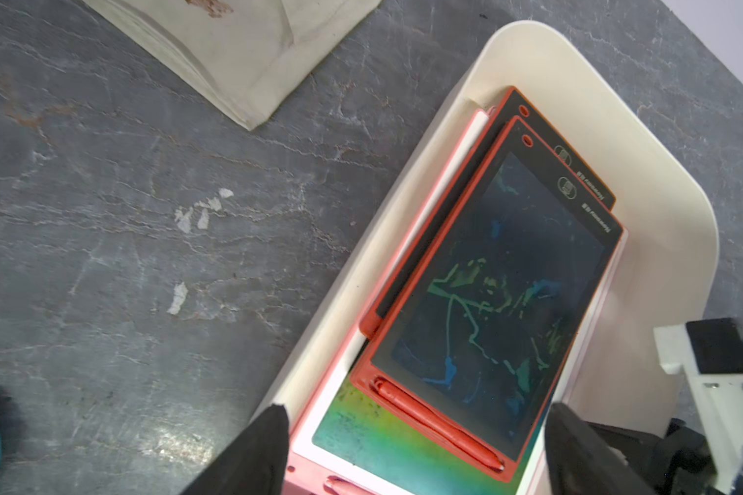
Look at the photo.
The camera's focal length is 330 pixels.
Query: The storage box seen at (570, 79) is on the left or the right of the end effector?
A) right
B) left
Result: A
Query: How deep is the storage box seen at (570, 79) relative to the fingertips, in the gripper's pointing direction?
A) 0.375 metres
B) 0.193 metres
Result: B
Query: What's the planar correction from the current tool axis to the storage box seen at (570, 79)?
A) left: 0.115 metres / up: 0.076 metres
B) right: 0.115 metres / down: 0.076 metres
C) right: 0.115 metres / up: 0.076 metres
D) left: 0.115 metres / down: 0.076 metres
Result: C
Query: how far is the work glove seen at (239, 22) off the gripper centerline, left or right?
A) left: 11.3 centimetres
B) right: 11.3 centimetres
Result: A
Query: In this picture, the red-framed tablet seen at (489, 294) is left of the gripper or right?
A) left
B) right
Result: B
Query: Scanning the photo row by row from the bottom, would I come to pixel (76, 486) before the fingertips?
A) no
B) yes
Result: B
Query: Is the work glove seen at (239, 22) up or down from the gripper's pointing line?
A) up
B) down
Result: A
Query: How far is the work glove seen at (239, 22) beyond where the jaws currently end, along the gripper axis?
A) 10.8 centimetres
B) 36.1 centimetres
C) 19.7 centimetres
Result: C
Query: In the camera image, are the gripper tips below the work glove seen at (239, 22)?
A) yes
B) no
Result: A
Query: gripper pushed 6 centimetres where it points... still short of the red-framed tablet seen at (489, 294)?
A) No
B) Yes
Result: B
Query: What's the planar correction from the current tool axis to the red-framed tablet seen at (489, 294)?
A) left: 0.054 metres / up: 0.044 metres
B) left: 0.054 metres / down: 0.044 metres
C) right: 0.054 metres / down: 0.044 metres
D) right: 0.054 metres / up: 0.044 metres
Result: C
